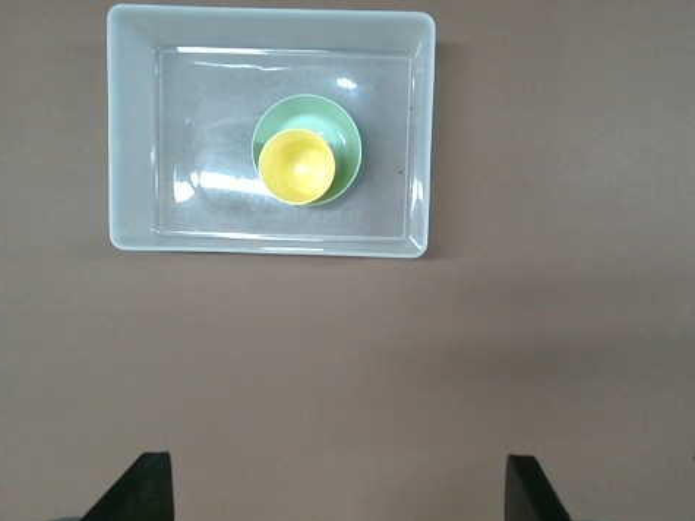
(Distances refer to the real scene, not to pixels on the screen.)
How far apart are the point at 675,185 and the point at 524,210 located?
0.182 metres

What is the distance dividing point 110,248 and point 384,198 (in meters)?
0.328

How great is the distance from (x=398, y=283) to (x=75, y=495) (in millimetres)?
478

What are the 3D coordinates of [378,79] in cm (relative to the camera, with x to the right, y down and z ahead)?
(3.6, -20.7, 65.6)

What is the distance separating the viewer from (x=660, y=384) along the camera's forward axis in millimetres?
669

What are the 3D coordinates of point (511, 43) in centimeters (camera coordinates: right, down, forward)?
(18.9, -25.0, 64.8)

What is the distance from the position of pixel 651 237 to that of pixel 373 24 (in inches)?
15.95

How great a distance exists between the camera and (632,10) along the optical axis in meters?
0.640

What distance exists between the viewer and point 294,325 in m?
0.681

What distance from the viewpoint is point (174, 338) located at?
68.7cm

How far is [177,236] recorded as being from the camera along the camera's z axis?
0.675 meters

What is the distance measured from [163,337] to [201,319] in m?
0.051

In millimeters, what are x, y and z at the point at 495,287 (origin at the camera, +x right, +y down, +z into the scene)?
(176, 33, 669)

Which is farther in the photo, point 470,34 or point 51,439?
point 51,439

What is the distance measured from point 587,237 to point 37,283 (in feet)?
2.152

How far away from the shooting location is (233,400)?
690 mm

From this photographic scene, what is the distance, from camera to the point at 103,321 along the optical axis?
68.8 centimetres

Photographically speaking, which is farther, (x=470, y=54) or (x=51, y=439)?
(x=51, y=439)

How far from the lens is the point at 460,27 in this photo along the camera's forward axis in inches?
25.55

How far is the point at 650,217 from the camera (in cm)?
65.6
